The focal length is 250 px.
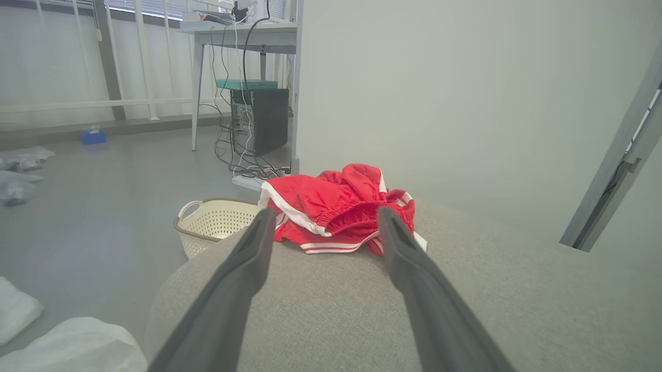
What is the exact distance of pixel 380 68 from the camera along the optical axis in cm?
82.3

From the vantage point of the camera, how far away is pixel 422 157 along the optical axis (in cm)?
82.2

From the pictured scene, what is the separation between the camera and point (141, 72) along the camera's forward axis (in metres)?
2.165

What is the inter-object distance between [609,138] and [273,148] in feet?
6.089

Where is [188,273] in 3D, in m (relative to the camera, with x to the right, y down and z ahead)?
(-0.185, 0.123, 0.338)

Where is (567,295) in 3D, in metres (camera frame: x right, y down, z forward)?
(0.283, 0.136, 0.289)

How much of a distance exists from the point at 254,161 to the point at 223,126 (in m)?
1.016

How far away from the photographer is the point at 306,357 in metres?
0.228

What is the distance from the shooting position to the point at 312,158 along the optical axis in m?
1.125

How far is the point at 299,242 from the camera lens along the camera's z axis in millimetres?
345

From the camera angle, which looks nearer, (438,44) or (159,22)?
(438,44)

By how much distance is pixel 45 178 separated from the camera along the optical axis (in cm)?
135.1

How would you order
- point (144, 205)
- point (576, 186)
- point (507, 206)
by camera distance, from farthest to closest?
point (144, 205), point (507, 206), point (576, 186)

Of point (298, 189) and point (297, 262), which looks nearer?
point (297, 262)

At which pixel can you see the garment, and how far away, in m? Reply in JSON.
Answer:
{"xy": [336, 210], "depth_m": 0.343}

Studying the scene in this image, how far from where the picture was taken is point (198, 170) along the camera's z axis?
5.218 ft

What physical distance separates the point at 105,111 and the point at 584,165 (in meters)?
2.973

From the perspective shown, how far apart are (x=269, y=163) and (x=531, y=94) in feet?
4.988
